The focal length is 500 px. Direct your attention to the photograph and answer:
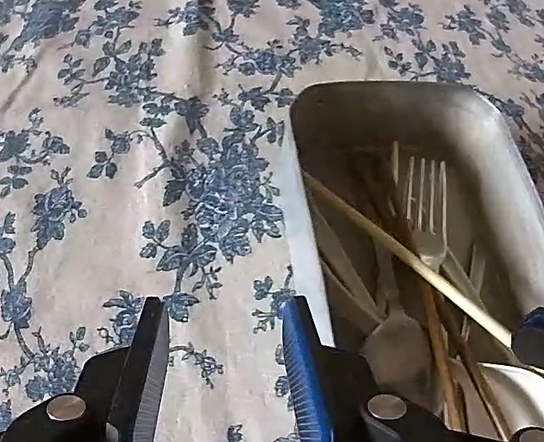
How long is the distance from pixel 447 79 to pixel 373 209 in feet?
0.45

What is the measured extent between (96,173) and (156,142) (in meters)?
0.04

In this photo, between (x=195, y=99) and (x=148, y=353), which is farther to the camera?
(x=195, y=99)

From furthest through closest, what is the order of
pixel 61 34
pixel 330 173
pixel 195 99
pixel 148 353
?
pixel 61 34 > pixel 195 99 > pixel 330 173 > pixel 148 353

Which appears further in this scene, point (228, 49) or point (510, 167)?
point (228, 49)

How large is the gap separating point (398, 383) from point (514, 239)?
0.334ft

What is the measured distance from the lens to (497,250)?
0.868 feet

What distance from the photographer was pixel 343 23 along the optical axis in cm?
36.0

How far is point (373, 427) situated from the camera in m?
0.07

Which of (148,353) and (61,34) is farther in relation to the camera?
(61,34)

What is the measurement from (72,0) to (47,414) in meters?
0.36

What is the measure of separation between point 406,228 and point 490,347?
78 mm

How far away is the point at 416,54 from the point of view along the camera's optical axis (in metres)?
0.35

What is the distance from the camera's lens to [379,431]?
73 millimetres

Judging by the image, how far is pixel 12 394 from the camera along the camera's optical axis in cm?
20.2

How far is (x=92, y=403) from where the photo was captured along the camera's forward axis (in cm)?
7.9

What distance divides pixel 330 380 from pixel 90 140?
0.780 feet

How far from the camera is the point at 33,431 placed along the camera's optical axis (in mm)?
67

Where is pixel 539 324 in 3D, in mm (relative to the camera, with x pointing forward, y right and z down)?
(172, 103, 41)

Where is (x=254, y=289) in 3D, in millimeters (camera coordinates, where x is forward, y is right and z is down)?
(245, -8, 34)

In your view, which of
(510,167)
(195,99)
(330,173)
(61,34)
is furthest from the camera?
(61,34)

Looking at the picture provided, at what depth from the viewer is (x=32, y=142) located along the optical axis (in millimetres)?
275

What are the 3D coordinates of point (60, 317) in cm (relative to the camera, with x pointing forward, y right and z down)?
(22.5, -10.1, 4.8)
